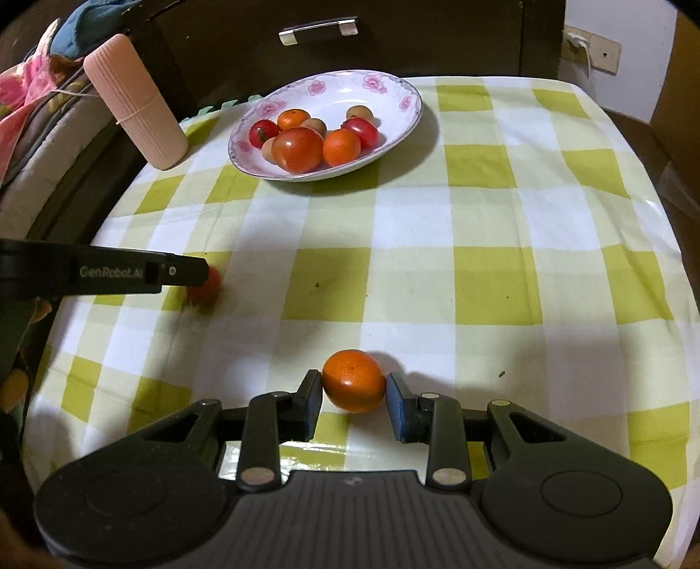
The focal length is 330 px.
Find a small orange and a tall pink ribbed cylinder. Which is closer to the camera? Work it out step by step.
Small orange: at (353, 378), depth ≈ 13.7 cm
Tall pink ribbed cylinder: at (147, 107), depth ≈ 25.7 cm
Compare the depths: 13.7 < 25.7
Answer: small orange
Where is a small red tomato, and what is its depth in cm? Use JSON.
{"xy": [266, 129], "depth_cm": 26.7}
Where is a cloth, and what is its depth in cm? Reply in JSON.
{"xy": [506, 255], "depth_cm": 20.1}
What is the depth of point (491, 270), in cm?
19.9
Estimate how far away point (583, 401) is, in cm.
14.8
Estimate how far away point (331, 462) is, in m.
0.167
